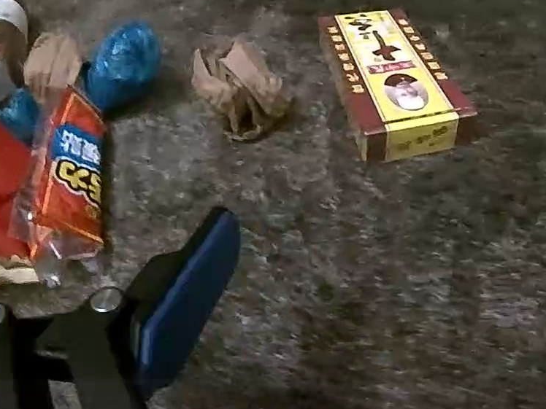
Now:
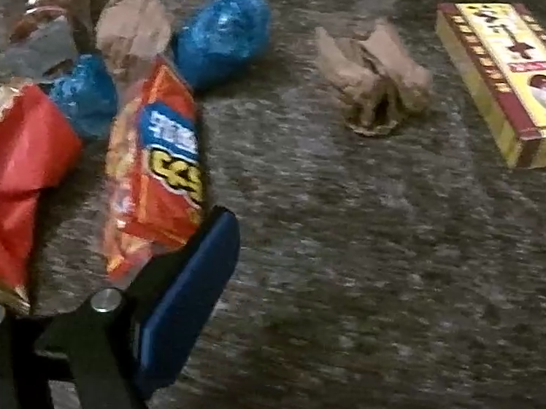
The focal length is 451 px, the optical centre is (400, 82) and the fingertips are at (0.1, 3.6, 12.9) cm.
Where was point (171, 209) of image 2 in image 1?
[70, 205]
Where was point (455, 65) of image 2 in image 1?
[331, 72]
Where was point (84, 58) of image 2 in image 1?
[18, 92]
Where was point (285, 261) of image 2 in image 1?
[159, 246]
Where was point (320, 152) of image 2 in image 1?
[200, 157]
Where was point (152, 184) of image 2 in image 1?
[56, 187]
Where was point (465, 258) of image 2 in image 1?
[307, 242]
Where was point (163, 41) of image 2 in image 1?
[74, 73]
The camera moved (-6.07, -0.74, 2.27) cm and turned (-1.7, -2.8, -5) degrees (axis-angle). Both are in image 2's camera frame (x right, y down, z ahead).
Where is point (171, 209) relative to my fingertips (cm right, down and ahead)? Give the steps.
Same point in image 1: (70, 205)
Lens distortion: too large to triangulate
Estimated depth ≈ 14.0 cm
Right of the camera ≈ -8.1 cm
Down from the camera ≈ 4.5 cm
From the fingertips = (right, down, depth) - fingertips = (-8.1, 4.5, 14.0) - (0.1, 3.6, 12.9) = (-8.2, 0.9, 1.1) cm
Between the fingers? no
